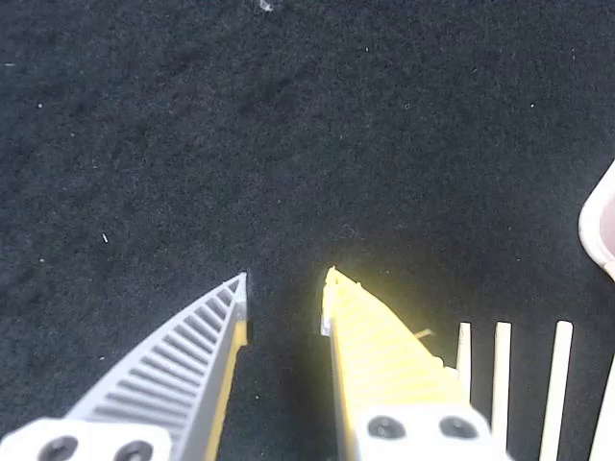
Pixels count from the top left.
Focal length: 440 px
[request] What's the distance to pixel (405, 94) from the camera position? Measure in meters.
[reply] 0.191
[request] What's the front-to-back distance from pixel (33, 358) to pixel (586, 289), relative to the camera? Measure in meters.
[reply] 0.036
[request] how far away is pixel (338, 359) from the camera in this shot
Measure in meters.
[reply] 0.102
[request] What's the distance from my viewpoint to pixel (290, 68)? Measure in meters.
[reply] 0.185
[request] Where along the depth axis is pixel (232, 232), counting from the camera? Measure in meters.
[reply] 0.171
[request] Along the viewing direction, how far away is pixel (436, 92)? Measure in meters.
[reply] 0.194
